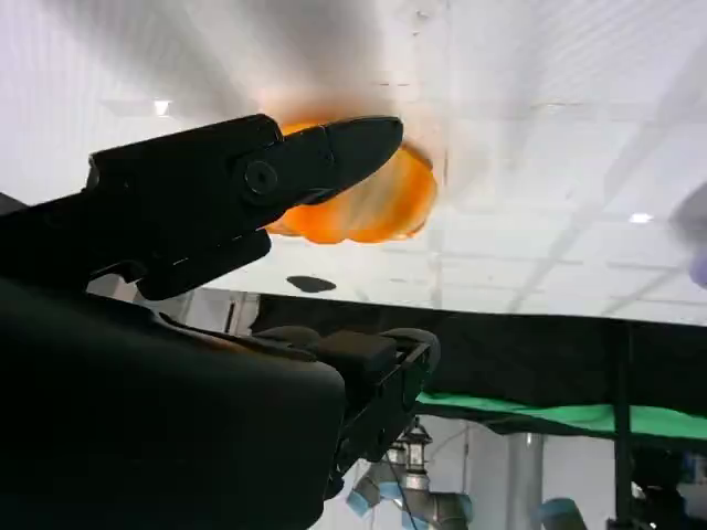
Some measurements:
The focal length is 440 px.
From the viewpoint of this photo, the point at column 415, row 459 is 53in away.
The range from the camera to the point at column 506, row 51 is 6in.
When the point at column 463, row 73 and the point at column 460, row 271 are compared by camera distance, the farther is the point at column 460, row 271.
